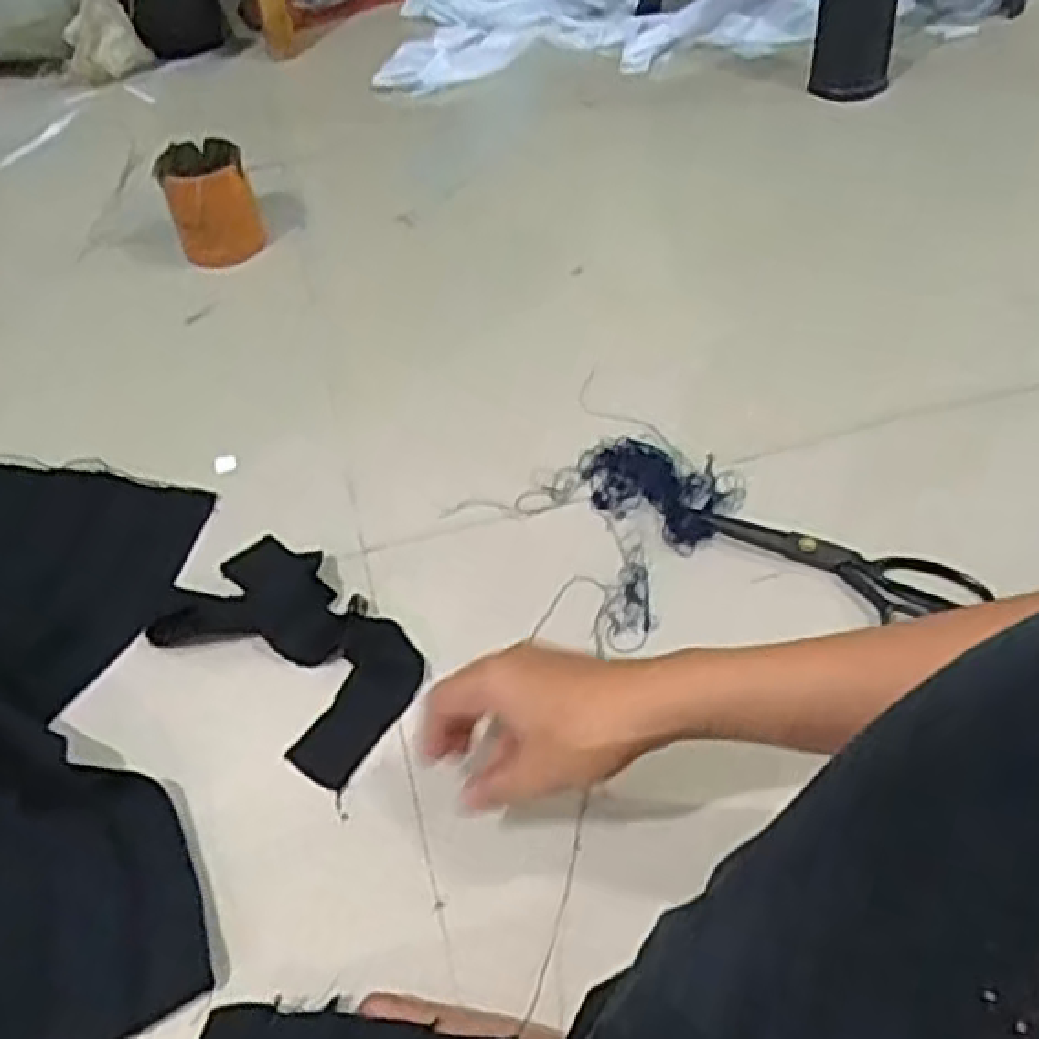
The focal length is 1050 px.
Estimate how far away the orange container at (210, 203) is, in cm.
102.3
